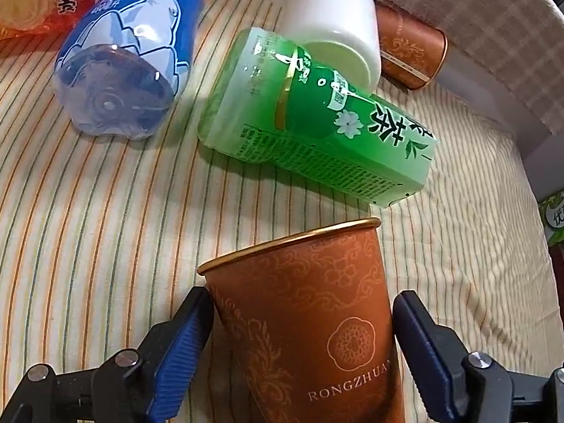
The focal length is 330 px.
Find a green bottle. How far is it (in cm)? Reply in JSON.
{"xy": [277, 106], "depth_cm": 13.0}
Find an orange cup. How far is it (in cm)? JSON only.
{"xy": [303, 307], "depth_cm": 8.9}
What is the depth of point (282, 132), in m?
0.138
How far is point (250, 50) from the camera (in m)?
0.123
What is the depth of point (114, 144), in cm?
14.2
